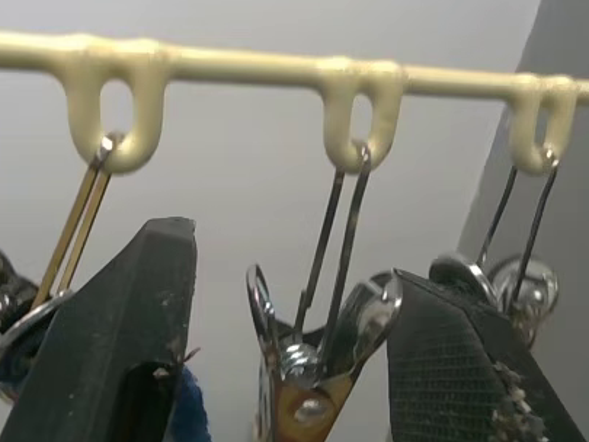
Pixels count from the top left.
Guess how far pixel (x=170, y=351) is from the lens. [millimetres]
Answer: 65 millimetres, roughly.
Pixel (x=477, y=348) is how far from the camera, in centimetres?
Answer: Roughly 7.7 centimetres.
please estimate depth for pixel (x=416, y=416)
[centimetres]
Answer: The depth is 8.5 centimetres.
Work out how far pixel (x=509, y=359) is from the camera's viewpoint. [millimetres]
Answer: About 74 millimetres.
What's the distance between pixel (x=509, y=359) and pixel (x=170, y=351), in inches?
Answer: That's roughly 1.7 inches.
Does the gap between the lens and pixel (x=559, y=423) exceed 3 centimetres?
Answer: yes
